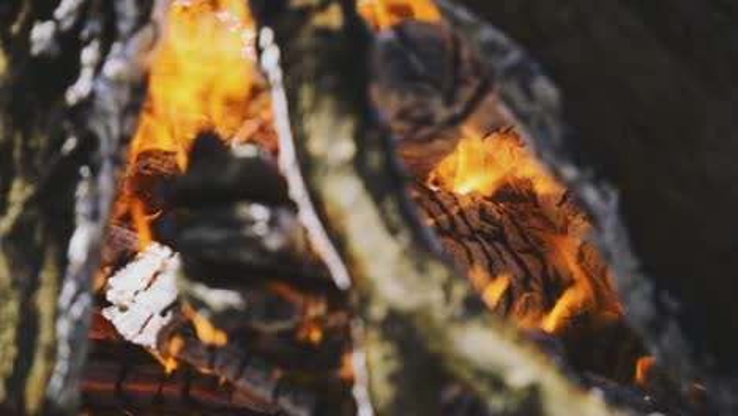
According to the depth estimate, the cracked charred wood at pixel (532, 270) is 0.806 m from the camera.
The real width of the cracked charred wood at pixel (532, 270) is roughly 0.090 m.
